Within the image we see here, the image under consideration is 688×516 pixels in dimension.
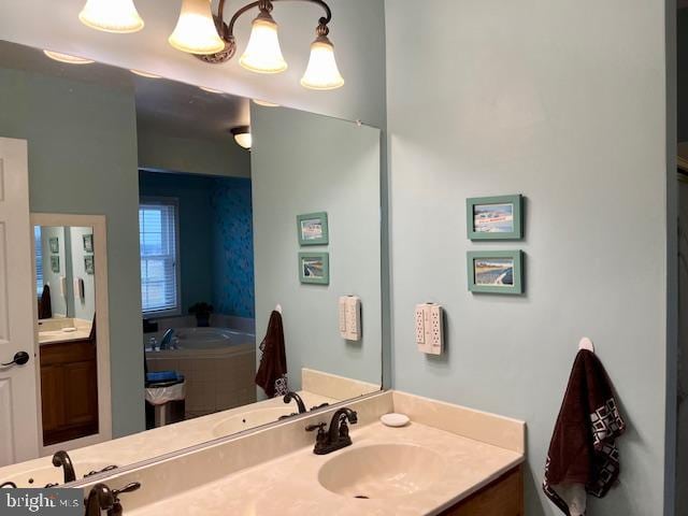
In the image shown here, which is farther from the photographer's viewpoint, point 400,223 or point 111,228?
point 400,223

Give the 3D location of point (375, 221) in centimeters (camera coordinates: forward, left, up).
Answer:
(203, -13, 14)

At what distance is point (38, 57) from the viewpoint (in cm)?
121

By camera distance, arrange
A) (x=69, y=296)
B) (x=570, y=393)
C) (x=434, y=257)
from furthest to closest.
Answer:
(x=434, y=257)
(x=570, y=393)
(x=69, y=296)

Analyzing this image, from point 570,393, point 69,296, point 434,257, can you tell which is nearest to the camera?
point 69,296

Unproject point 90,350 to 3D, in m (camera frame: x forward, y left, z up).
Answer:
(1.33, 0.66, -0.24)

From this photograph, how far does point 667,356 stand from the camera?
138cm

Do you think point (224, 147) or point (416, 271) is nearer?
point (224, 147)

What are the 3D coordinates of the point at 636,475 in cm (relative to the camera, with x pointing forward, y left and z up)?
(144, -84, -62)

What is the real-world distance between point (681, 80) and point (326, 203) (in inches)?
76.1

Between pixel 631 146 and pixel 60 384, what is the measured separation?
1.65m

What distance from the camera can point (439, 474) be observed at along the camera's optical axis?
162 centimetres

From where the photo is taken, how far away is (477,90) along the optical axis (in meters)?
1.76

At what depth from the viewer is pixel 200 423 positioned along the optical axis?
1525mm

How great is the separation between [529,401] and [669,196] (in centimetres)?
75

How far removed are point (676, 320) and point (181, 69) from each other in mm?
1595

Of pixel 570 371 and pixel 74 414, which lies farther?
pixel 570 371

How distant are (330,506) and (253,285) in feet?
2.43

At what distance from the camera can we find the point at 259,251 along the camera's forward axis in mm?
1744

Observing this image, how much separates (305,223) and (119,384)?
2.79 ft

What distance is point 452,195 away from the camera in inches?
72.2

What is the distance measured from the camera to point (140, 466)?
1325 mm

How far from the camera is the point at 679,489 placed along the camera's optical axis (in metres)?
1.99
